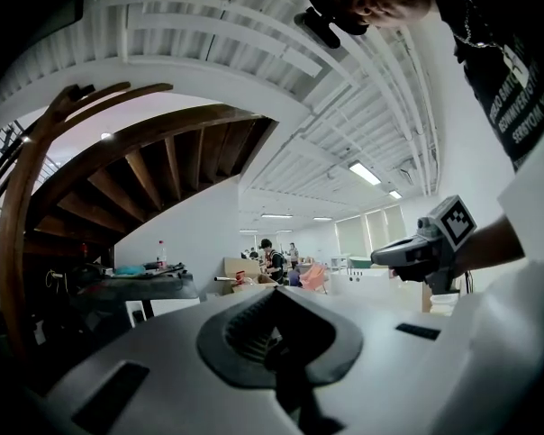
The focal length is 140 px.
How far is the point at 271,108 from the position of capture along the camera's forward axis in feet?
3.321

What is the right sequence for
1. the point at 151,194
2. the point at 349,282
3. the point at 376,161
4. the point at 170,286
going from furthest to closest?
the point at 349,282 > the point at 376,161 > the point at 151,194 > the point at 170,286

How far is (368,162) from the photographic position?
7.381 feet

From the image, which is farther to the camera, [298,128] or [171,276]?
[298,128]

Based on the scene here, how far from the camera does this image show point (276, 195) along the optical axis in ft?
11.820

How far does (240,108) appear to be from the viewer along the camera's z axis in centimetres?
97.2

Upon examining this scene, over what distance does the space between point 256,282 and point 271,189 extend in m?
2.249

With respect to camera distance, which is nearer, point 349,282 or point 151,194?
point 151,194

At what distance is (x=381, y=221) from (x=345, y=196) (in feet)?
9.499

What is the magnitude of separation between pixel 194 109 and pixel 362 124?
191.4cm

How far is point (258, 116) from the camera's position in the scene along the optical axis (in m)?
1.069

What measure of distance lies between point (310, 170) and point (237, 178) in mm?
1420

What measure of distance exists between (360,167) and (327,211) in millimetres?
3918

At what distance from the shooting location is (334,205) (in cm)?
495.2

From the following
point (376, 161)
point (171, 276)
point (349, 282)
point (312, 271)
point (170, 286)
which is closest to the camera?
point (170, 286)

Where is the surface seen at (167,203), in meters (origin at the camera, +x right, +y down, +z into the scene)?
(-1.396, -0.189, 1.564)

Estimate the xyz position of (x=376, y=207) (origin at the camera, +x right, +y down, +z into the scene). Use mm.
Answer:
(4868, -490, 5361)

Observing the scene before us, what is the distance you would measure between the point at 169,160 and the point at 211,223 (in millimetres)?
1158

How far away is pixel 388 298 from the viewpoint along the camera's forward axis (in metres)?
2.322

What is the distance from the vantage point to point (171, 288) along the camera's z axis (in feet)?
1.758

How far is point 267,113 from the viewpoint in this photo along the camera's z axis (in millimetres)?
1057

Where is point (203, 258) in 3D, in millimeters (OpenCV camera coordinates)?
(-974, 581, 1747)

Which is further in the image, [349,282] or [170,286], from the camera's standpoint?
[349,282]
